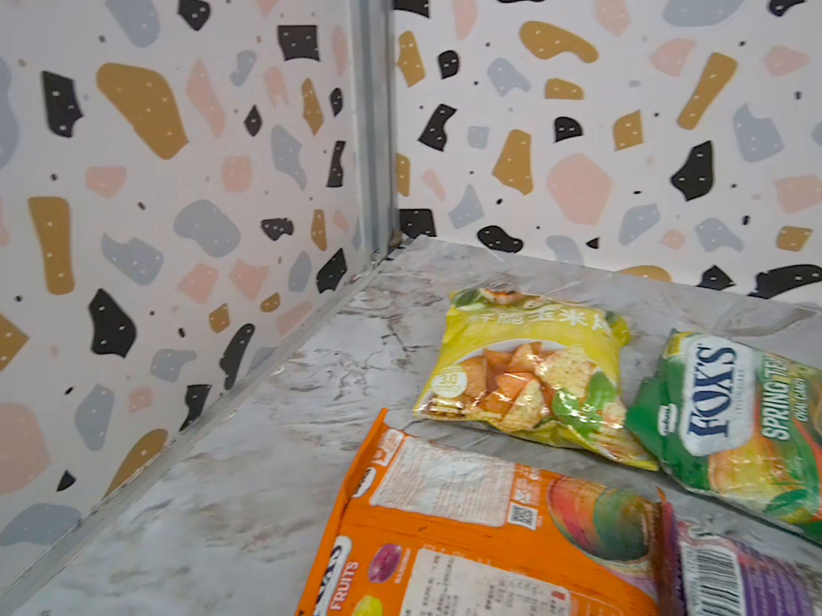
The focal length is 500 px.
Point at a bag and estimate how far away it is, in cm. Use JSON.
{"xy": [529, 362], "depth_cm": 28.1}
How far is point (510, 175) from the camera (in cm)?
46.0
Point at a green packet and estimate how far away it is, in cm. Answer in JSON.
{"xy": [817, 451], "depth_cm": 23.1}
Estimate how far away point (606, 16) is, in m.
0.372
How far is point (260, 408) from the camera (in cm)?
33.2
